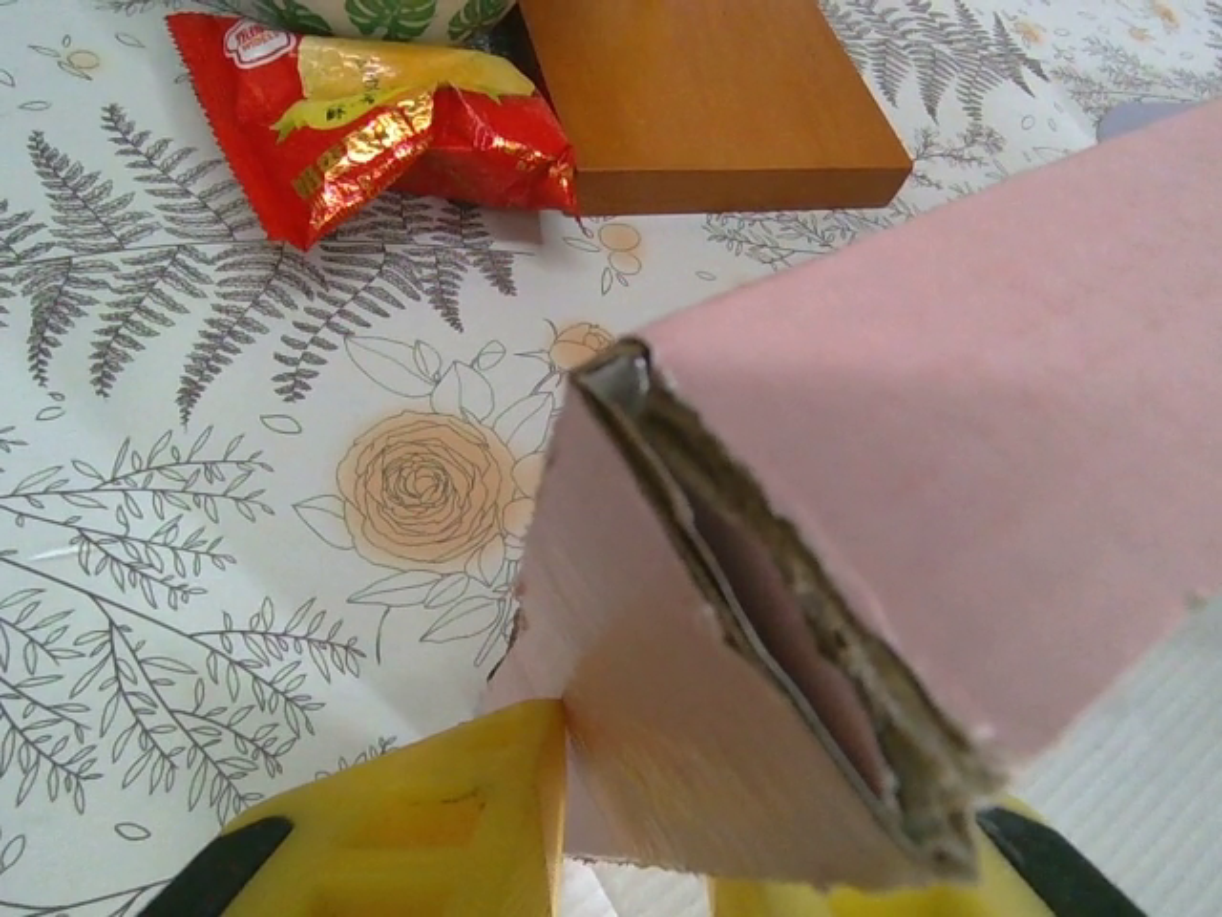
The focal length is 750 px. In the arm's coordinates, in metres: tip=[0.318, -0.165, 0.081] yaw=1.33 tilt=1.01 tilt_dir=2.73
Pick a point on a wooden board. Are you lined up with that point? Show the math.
Wooden board: at (697, 106)
Going straight down, the gripper lands at: (631, 732)
Error right in the picture ~ 0.035 m
Error up in the picture ~ 0.197 m
Picture right, in the arm's axes = (cos(yaw), sin(yaw)) = (cos(1.33), sin(1.33)) = (0.238, 0.971)
Picture up, in the arm's axes = (-sin(yaw), cos(yaw)) = (-0.971, 0.238)
Move = error right * picture right + error up * picture up = 0.035 * (0.238, 0.971) + 0.197 * (-0.971, 0.238) = (-0.183, 0.081) m
Goal = tip + move = (0.318, -0.165) + (-0.183, 0.081) = (0.135, -0.084) m
Distance to move = sqrt((-0.183)**2 + 0.081**2) = 0.200 m
Lined up (within 0.02 m)? 0.200 >= 0.02, so no
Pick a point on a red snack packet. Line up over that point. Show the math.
Red snack packet: at (325, 123)
Going straight down, the gripper lands at: (631, 732)
Error right in the picture ~ -0.065 m
Error up in the picture ~ 0.140 m
Picture right, in the arm's axes = (cos(yaw), sin(yaw)) = (cos(1.33), sin(1.33)) = (0.238, 0.971)
Picture up, in the arm's axes = (-sin(yaw), cos(yaw)) = (-0.971, 0.238)
Move = error right * picture right + error up * picture up = -0.065 * (0.238, 0.971) + 0.140 * (-0.971, 0.238) = (-0.151, -0.030) m
Goal = tip + move = (0.318, -0.165) + (-0.151, -0.030) = (0.167, -0.195) m
Distance to move = sqrt((-0.151)**2 + (-0.030)**2) = 0.154 m
Lined up before the move (within 0.02 m)? 0.154 >= 0.02, so no
